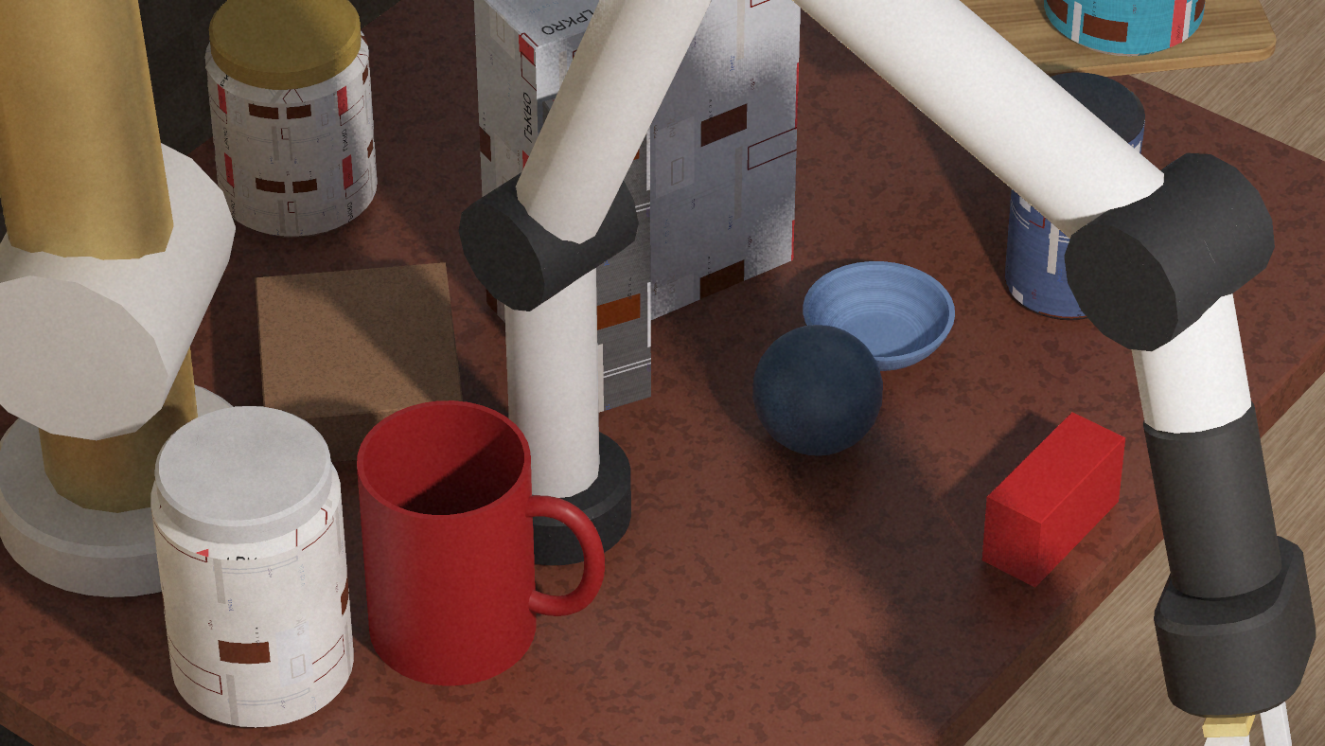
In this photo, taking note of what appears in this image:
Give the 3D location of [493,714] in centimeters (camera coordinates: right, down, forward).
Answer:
(-8.1, 16.3, 182.5)

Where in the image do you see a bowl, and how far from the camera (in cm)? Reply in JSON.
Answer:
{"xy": [884, 310], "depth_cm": 203.6}

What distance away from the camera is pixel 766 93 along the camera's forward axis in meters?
1.983

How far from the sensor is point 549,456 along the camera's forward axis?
1.866 metres

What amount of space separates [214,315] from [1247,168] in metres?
0.581

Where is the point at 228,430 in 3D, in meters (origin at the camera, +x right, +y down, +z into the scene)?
(-0.202, 0.027, 1.771)

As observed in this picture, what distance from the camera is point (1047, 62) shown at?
205.8cm

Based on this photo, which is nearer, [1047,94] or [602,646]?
[1047,94]

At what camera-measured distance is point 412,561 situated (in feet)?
5.860

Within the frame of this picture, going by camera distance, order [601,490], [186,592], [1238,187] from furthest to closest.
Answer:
[601,490], [186,592], [1238,187]

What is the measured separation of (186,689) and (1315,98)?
1745mm

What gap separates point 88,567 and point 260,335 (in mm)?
176

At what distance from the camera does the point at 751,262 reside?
205.5 centimetres

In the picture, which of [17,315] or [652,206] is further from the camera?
[652,206]

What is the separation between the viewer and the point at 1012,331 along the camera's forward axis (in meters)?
2.030

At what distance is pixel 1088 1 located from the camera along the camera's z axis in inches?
80.30

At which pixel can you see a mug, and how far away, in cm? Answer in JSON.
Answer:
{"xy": [460, 565], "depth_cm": 178.5}

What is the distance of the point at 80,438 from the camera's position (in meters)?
1.848

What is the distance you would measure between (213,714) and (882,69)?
495mm
